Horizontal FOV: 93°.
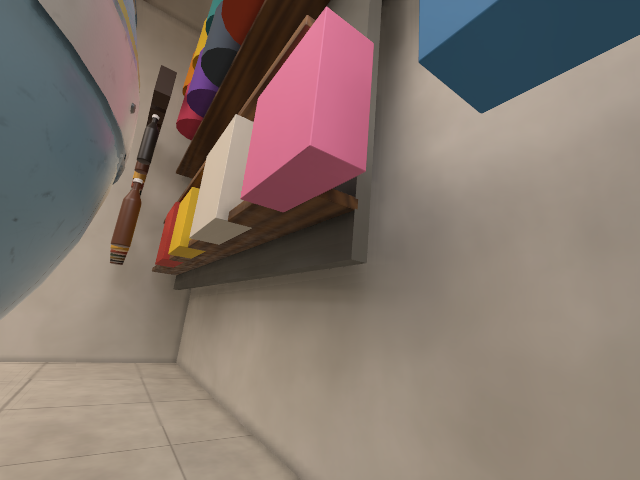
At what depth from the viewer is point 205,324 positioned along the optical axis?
174.6 centimetres

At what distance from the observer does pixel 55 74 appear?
12.6cm

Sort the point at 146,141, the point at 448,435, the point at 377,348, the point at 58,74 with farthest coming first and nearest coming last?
1. the point at 146,141
2. the point at 377,348
3. the point at 448,435
4. the point at 58,74

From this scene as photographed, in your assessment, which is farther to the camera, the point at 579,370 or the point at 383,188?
the point at 383,188

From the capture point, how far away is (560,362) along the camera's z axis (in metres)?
0.386

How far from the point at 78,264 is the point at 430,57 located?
2.341 m

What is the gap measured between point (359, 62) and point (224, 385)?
4.296ft

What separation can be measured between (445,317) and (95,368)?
2009 millimetres

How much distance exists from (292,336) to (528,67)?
852 mm

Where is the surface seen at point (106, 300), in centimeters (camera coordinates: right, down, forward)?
(-138.6, 39.3, 196.6)

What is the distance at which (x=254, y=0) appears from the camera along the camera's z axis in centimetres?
100.0

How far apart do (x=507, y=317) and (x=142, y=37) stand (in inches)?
119.89

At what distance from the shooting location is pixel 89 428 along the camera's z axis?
3.028 feet

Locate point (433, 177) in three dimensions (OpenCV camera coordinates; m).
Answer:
(0.233, -0.128, 0.621)

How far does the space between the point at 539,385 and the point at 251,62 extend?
4.389 feet

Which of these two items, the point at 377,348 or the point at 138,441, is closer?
the point at 377,348

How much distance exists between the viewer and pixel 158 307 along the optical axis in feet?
6.976

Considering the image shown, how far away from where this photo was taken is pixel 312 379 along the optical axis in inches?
31.60

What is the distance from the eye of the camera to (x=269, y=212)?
2.180 ft

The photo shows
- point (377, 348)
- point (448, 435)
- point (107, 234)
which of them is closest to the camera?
point (448, 435)

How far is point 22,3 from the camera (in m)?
0.108

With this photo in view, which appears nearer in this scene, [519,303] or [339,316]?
[519,303]

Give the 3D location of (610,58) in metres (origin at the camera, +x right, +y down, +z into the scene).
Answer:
(0.398, -0.249, 0.416)
